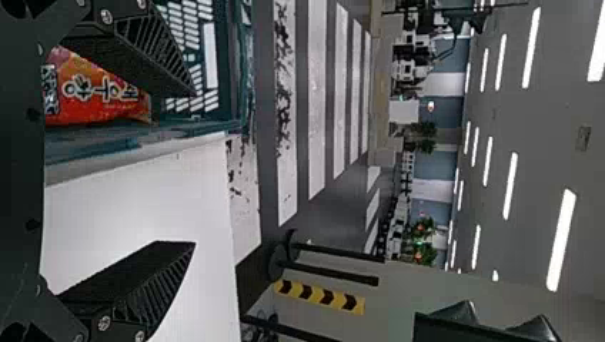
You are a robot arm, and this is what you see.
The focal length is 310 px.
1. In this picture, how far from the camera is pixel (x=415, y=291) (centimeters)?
That's 260.0 centimeters.
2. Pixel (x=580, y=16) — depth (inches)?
Close to 141.4 inches.
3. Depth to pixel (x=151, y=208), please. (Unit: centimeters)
I'd say 49.5 centimeters.
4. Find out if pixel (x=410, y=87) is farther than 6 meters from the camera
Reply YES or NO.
YES
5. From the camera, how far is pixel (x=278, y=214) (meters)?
Looks like 2.717 meters.
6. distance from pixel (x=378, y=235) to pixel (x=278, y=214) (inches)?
approx 287.9 inches
